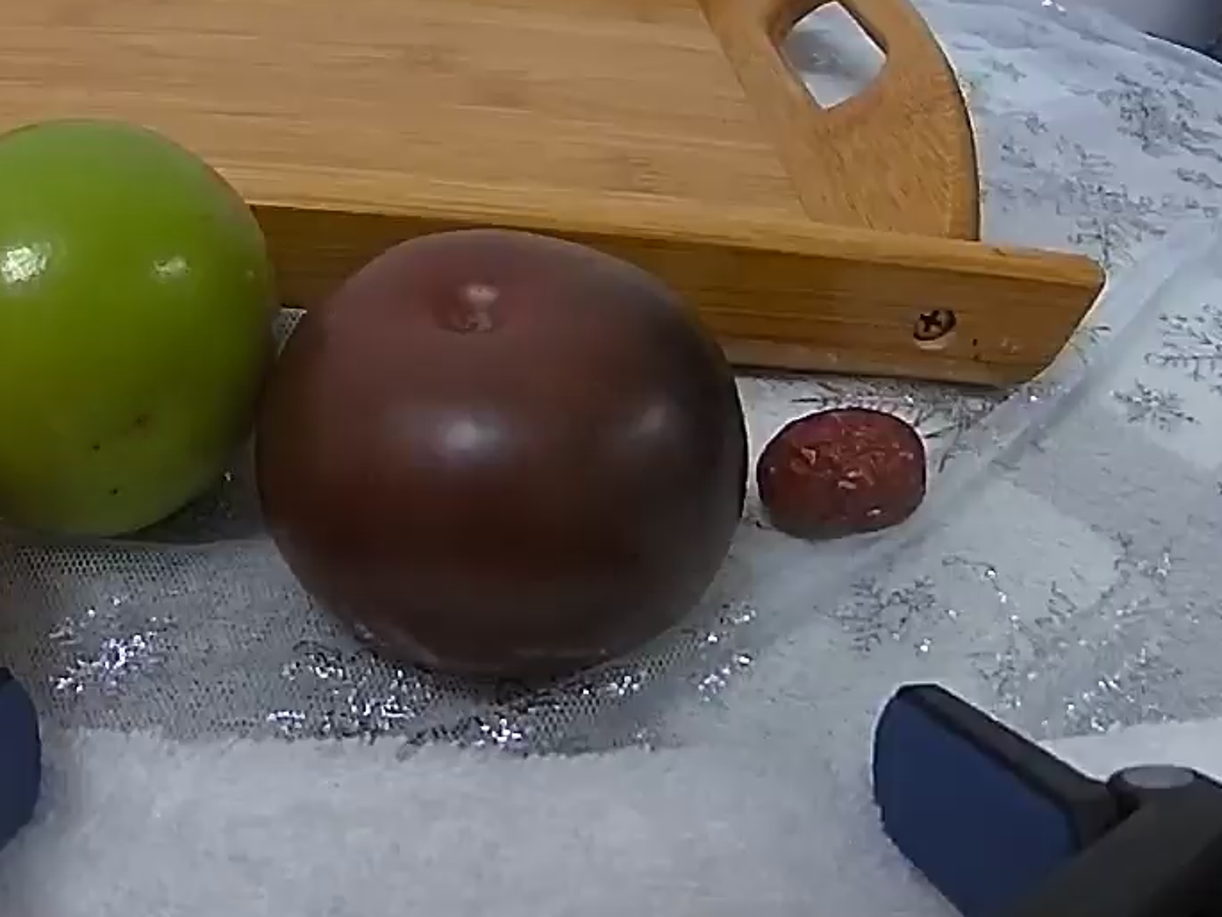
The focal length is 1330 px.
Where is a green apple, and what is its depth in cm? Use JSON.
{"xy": [75, 325], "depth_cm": 16.3}
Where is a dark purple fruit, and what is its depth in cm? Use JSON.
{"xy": [500, 455], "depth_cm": 15.2}
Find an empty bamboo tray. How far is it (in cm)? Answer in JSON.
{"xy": [186, 63], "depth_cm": 32.0}
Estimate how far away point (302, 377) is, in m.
0.168
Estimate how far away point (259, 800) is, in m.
0.143
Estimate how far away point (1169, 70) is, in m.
0.515
